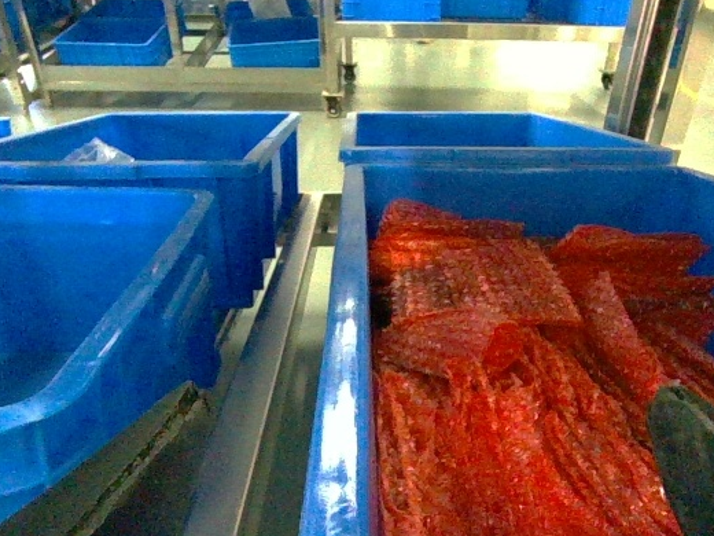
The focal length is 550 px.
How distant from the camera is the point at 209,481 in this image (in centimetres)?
36.1

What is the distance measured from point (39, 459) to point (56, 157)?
0.744m

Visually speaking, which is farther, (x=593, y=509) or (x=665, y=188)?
(x=665, y=188)

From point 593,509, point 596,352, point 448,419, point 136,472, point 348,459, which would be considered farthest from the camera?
point 596,352

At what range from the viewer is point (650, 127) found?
814 mm

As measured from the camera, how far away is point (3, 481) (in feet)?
0.628

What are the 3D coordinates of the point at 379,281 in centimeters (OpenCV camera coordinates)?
(2.0, 1.2, 49.1)

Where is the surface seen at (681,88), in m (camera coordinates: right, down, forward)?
(0.473, -0.262, 0.784)

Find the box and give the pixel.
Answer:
(55, 320)

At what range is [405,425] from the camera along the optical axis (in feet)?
0.987

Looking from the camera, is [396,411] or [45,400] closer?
[45,400]

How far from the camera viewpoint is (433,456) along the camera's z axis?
0.275 metres

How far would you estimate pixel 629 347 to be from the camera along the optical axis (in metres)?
0.365

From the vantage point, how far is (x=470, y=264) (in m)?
0.473

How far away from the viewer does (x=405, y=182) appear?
55.8cm

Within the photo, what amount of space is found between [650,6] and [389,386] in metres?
0.704

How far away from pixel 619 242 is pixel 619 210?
0.123 meters
